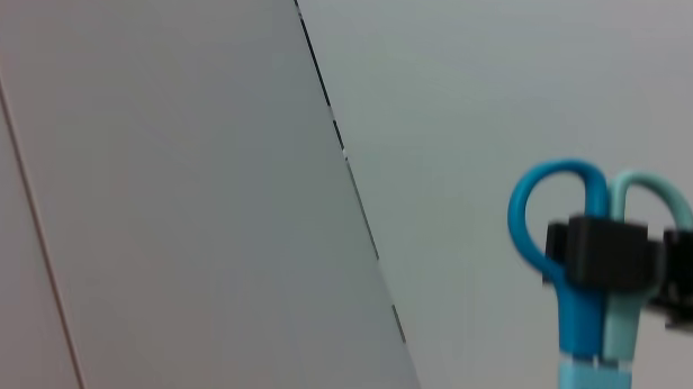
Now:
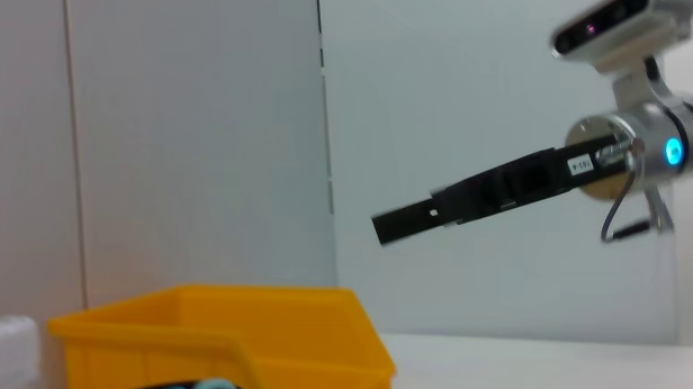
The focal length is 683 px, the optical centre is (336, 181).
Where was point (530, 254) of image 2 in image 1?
[661, 348]
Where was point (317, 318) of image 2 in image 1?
out of view
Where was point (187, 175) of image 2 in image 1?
[228, 366]
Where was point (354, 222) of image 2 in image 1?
[434, 346]
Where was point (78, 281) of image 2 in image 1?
out of view
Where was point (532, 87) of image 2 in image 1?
[607, 148]
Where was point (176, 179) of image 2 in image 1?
[216, 376]
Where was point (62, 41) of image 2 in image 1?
[40, 258]
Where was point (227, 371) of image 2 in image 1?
out of view
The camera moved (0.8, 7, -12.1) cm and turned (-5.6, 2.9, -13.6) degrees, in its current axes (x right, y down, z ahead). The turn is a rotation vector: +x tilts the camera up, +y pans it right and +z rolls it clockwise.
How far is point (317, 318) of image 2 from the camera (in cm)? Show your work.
Same point in image 1: out of view, so can't triangulate
Depth by eye ≈ 53.9 cm
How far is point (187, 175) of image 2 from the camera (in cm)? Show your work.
Same point in image 1: (228, 366)
Lens distortion: small
Corrected for the turn = (228, 366) rotated by (5.6, -2.9, 13.6) degrees = (163, 264)
Disparity in y = 264 - 175 = 89 px
Pixels from centre = 264 - 181 = 83 px
Depth = (focal length · move down - pixels from centre · move ahead) / disparity = (683 · 7 - 83 · (-12.1)) / 89 = (4781 - (-1004.3)) / 89 = 5785.3 / 89 = 65.0 cm
